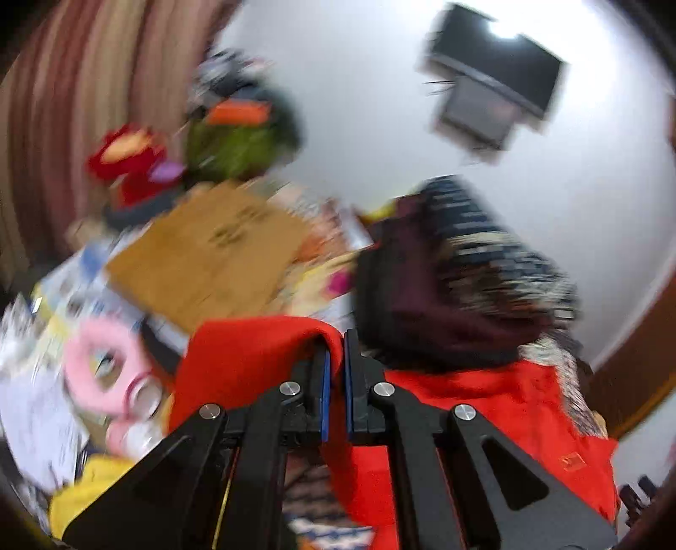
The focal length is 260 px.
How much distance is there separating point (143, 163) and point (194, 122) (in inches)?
27.70

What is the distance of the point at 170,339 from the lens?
1.173ft

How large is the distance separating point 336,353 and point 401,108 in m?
1.462

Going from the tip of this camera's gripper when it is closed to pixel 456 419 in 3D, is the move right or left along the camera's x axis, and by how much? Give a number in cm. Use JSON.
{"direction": "right", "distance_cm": 3.4}

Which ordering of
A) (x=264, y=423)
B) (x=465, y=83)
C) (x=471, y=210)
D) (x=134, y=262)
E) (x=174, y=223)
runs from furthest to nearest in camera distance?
1. (x=465, y=83)
2. (x=174, y=223)
3. (x=134, y=262)
4. (x=471, y=210)
5. (x=264, y=423)

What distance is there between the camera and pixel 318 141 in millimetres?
1412

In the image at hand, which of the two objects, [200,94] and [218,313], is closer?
[218,313]

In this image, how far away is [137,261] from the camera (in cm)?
39.8

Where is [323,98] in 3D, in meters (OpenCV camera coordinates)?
(-0.090, -1.018, 1.266)

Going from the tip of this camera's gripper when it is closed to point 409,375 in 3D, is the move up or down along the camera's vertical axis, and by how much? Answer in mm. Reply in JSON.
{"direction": "down", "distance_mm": 97}

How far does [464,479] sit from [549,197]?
1.662 metres

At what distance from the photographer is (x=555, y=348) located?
1.877 ft

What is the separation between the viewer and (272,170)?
5.242ft

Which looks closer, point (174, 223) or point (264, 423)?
point (264, 423)

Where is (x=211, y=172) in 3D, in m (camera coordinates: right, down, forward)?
(-0.706, -0.557, 1.238)

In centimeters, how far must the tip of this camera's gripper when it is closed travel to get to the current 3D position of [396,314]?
15.1

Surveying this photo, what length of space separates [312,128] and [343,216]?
808 millimetres

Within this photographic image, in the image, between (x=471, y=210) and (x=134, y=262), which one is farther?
(x=134, y=262)

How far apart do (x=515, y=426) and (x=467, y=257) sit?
1.023ft

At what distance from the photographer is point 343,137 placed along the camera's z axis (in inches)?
53.57

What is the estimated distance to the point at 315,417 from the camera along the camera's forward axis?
68 mm

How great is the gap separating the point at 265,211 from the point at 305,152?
0.938m

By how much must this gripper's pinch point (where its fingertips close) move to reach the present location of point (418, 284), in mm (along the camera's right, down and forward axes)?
(88, -22, 146)

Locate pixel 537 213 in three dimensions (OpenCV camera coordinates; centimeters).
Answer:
(116.7, -35.0, 116.7)

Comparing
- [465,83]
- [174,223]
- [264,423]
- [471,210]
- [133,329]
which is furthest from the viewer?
[465,83]

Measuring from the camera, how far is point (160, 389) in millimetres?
298

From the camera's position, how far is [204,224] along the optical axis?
56.2 centimetres
